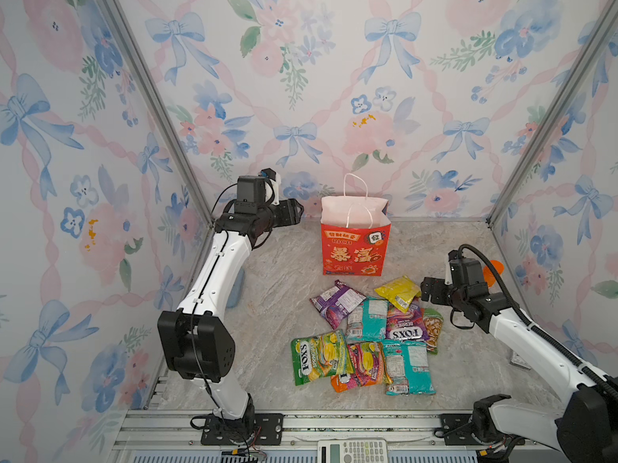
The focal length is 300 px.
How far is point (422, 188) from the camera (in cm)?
116.0
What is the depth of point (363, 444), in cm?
72.3
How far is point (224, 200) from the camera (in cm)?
119.7
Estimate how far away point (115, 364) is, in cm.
73.1
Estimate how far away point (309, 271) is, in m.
1.071
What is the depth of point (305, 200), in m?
1.196
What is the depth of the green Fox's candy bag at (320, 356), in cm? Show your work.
True size ≈ 12.3 cm
Edges: (315, 334), (324, 378)
Apparent size = √((324 − 315)² + (378 − 334)²) = 45 px
Depth = focal length × true size / apparent size = 300 × 12.3 / 45 = 82.0 cm
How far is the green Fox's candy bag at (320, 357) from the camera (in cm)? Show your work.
True size ≈ 16.3 cm
Edges: (292, 362), (347, 352)
Apparent size = √((347 − 292)² + (362 − 352)²) = 56 px
Depth = focal length × true size / apparent size = 300 × 16.3 / 56 = 87.3 cm
